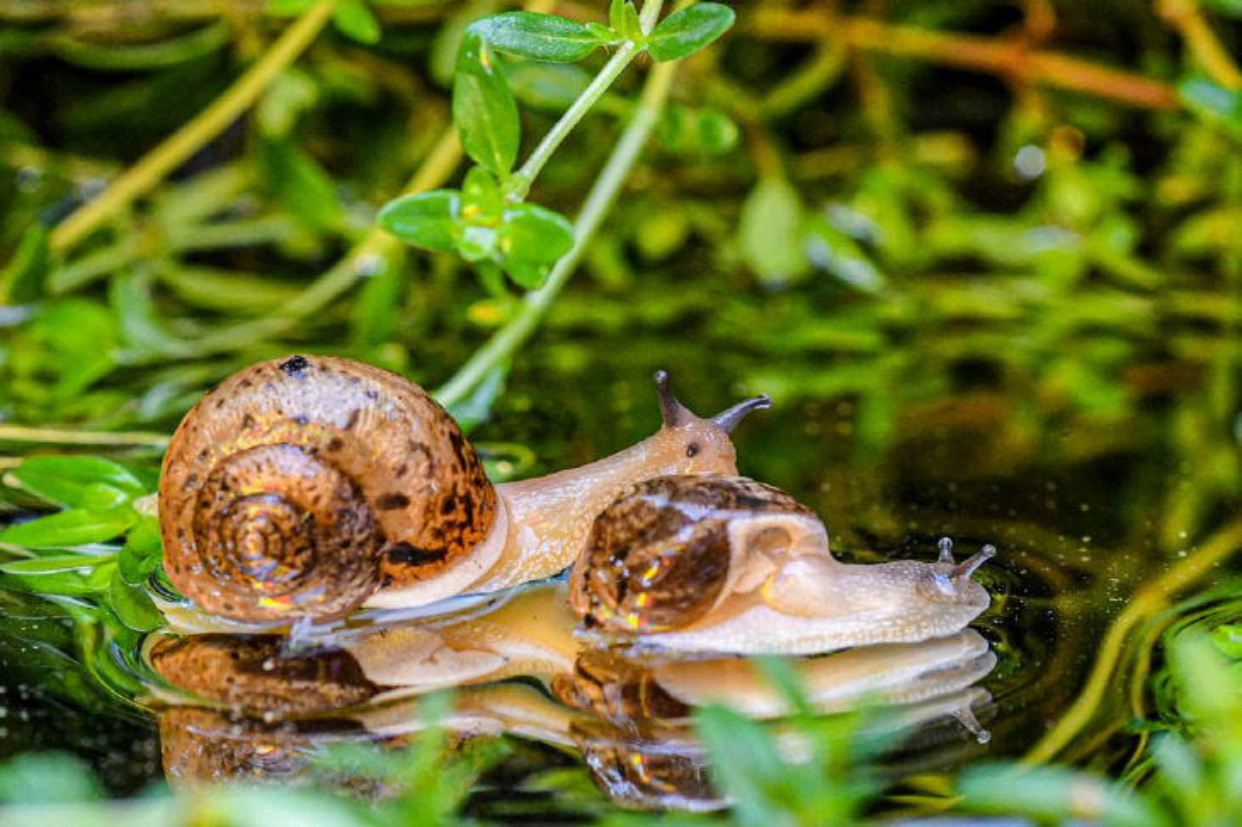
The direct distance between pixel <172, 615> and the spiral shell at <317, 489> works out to one centimetre.
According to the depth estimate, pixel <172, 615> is nine centimetres from the camera.
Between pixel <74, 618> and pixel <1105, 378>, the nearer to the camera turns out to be pixel <74, 618>.
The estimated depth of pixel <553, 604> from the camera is ten centimetres.
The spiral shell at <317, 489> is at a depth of nine centimetres.
